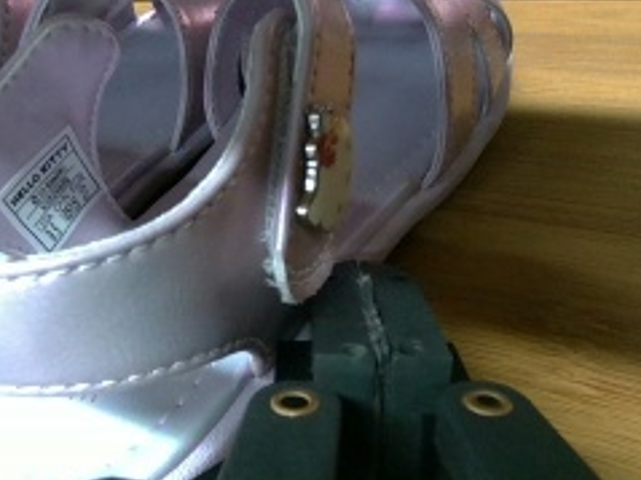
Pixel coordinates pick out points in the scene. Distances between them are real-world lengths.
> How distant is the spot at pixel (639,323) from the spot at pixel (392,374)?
6.3 centimetres
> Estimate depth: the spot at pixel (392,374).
7.1 centimetres
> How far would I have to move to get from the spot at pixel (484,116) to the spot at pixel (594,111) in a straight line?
3.5 centimetres
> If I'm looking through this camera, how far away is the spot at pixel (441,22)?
11.1 centimetres
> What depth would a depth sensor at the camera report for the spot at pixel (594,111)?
15.3 centimetres
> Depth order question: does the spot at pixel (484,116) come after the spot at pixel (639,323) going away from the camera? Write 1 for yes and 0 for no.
1
